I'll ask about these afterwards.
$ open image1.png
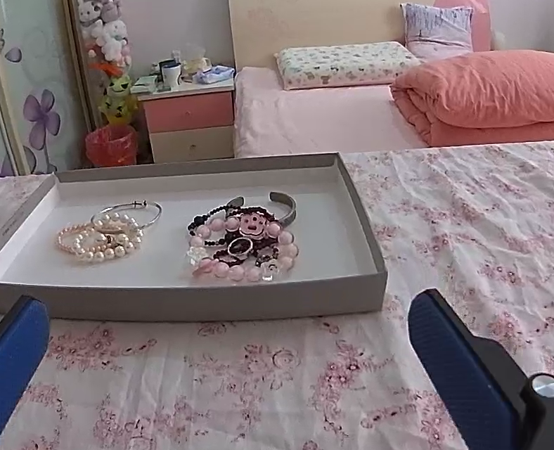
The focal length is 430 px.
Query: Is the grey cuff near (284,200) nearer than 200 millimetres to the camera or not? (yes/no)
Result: no
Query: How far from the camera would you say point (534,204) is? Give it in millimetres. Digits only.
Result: 397
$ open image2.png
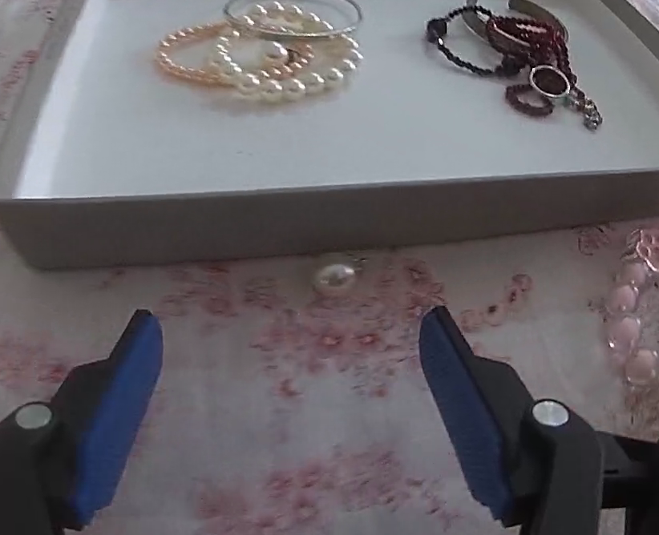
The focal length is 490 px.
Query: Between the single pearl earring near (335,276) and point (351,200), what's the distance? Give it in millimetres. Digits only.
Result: 25
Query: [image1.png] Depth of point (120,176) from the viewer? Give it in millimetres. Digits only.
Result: 455
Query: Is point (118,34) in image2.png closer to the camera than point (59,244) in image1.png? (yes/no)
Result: yes
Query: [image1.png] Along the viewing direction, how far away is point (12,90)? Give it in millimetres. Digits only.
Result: 1446
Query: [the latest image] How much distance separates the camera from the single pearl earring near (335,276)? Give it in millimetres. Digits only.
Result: 145
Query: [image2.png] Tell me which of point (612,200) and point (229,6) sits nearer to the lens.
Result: point (612,200)
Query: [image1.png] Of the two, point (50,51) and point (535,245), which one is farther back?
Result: point (50,51)
